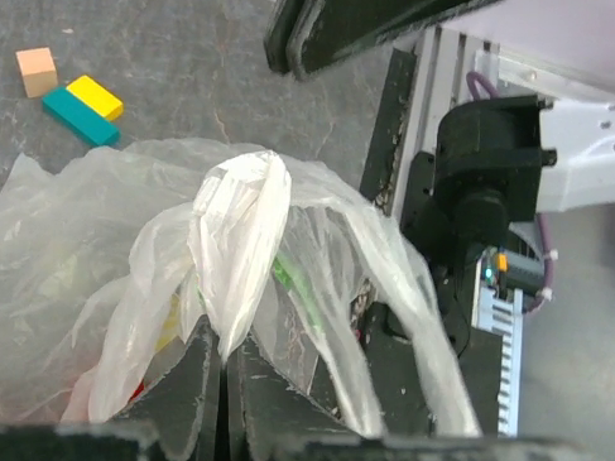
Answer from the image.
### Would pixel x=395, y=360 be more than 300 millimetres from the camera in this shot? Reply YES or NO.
YES.

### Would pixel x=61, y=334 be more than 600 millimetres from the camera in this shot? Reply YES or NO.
NO.

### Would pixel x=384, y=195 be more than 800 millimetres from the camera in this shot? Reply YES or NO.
NO.

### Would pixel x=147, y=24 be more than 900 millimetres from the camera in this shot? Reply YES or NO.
NO.

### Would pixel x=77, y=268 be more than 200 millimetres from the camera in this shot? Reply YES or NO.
YES.

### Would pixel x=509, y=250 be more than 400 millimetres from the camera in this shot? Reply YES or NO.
YES.

